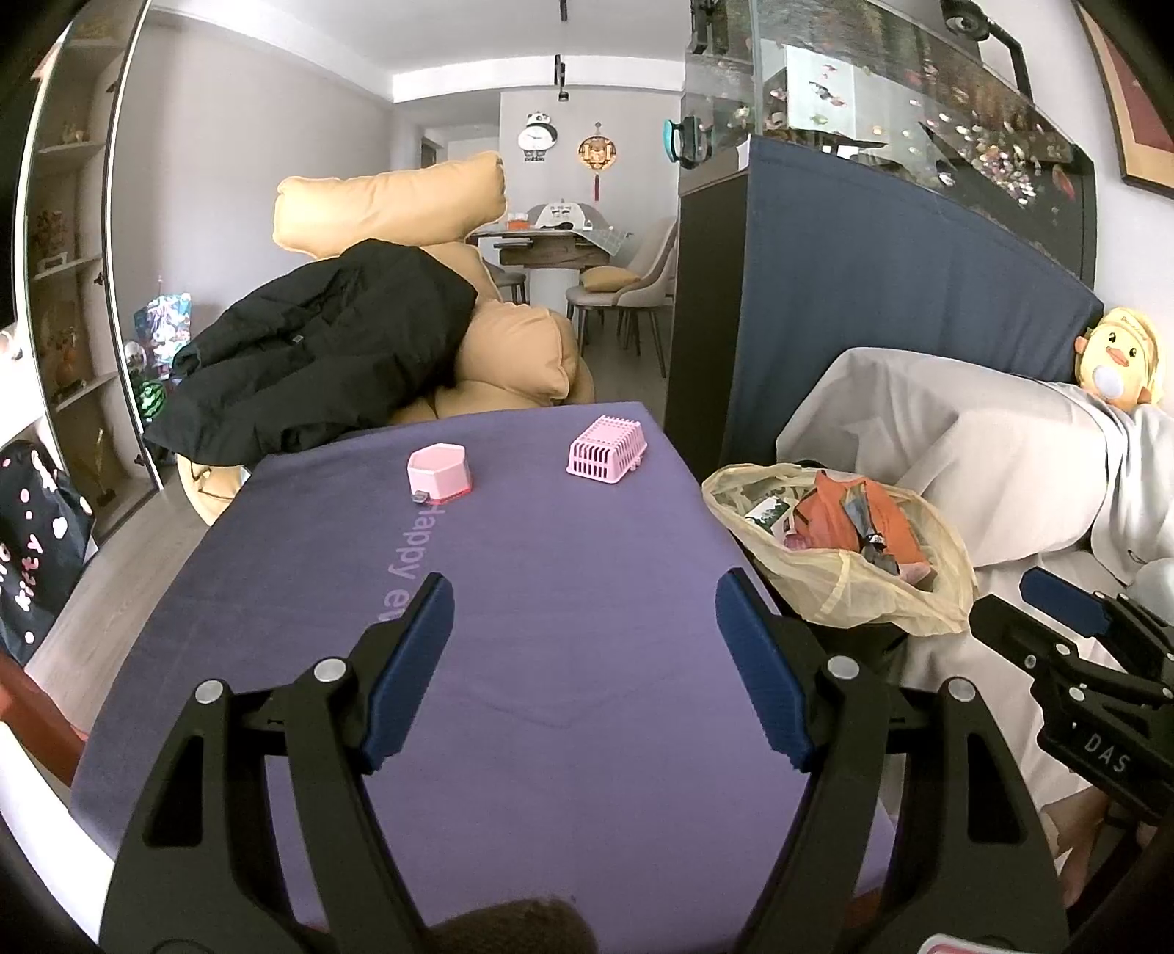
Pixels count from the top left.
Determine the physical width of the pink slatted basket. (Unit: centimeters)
7.5
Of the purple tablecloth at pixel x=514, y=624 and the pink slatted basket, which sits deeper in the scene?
pink slatted basket
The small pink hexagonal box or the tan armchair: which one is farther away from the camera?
tan armchair
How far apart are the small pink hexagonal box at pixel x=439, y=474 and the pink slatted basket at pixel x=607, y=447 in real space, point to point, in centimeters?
16.3
